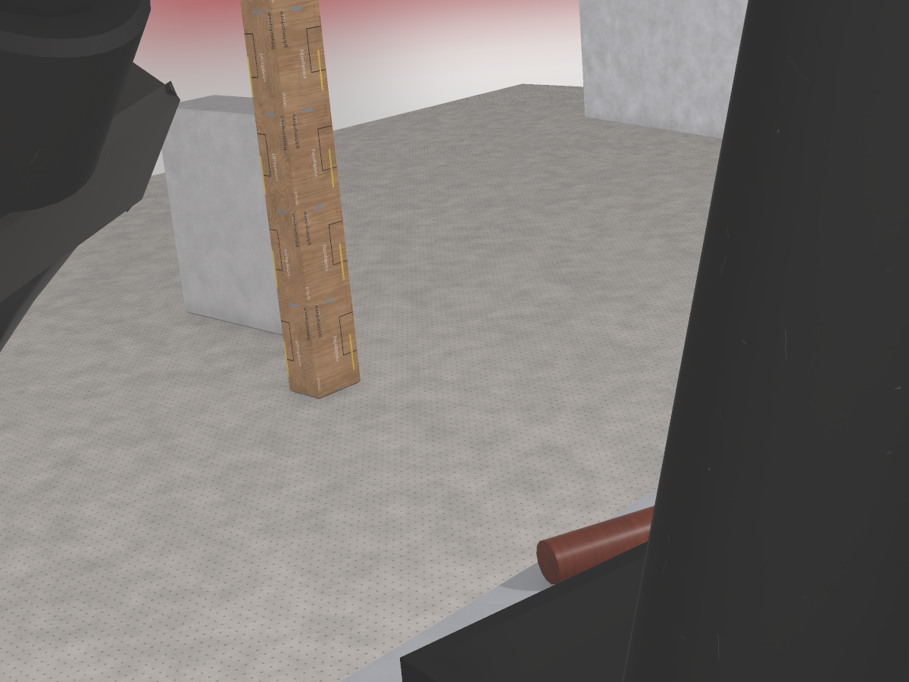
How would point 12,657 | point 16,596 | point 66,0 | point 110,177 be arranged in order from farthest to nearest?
point 16,596 → point 12,657 → point 110,177 → point 66,0

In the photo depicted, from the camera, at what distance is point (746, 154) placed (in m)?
0.187

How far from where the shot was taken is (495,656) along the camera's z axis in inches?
19.74

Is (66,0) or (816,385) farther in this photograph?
(66,0)

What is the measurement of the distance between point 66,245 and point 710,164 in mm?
4363

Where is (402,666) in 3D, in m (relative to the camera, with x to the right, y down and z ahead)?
(-0.018, 0.111, 0.485)

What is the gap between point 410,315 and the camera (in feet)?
10.899

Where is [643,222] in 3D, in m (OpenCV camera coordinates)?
(0.532, -0.334, 3.980)

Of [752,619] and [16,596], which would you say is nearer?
[752,619]

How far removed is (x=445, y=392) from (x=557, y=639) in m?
2.291

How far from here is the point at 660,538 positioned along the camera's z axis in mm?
220

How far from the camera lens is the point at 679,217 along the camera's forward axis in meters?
3.995

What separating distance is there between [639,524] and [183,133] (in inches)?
105.45

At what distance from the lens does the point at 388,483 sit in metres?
2.412

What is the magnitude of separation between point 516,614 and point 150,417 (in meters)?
2.397

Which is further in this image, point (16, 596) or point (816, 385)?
point (16, 596)

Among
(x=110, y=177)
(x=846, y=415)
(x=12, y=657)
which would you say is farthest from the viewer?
(x=12, y=657)

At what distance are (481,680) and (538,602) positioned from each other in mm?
35

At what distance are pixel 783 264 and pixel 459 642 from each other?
12.98 inches

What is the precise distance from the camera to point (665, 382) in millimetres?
2764

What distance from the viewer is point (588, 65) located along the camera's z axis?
559.5 centimetres

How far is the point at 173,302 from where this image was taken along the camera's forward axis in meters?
3.597

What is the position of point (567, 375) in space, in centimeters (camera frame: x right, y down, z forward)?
(22.8, 6.9, 284.6)
